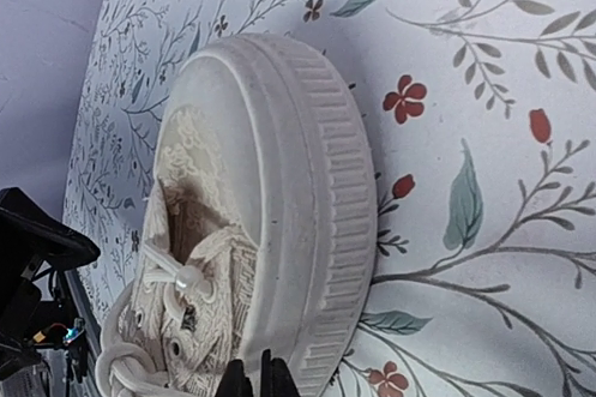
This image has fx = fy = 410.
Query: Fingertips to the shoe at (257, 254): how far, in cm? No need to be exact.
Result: 4 cm
